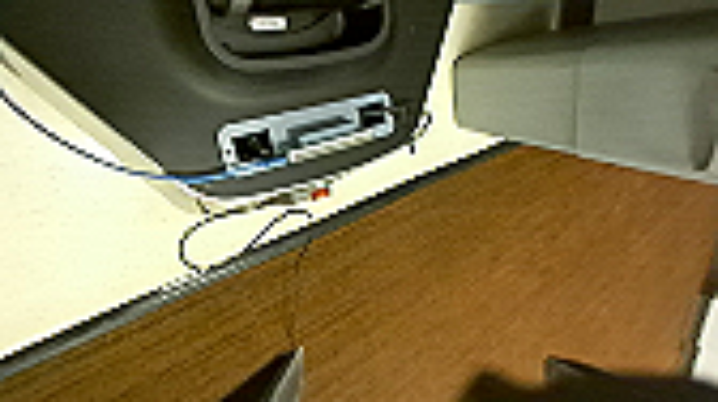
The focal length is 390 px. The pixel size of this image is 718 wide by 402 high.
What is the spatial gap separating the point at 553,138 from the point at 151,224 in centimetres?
84.6

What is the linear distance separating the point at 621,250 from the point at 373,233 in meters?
1.65

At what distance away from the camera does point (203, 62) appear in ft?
1.21

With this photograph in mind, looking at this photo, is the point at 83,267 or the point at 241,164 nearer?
the point at 241,164

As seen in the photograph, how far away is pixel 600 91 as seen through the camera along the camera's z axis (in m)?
0.74

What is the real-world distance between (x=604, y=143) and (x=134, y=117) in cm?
81.2

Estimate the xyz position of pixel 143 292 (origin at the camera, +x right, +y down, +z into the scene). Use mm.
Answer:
(-410, 175, 737)

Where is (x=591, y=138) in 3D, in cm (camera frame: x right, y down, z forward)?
(47.5, -12.7, 79.1)

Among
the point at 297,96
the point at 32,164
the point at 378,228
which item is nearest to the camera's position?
the point at 297,96

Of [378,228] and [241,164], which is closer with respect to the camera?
[241,164]

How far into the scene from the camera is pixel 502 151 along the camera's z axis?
1.24 metres

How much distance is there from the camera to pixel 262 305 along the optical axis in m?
0.88

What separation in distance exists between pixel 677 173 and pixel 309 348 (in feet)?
2.83

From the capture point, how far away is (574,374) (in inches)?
4.36

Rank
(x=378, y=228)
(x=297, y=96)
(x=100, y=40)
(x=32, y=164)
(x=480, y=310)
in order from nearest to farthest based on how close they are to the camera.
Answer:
(x=100, y=40) → (x=297, y=96) → (x=32, y=164) → (x=378, y=228) → (x=480, y=310)

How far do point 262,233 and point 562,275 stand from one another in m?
1.43

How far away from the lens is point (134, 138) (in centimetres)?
36.2

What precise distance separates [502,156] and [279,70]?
3.242 feet

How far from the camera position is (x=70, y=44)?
32.6 centimetres

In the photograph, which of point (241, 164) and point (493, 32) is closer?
point (241, 164)

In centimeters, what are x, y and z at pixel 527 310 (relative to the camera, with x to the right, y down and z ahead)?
(69.9, 45.2, 160.6)

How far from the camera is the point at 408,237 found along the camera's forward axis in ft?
3.57

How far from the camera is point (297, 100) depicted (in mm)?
438
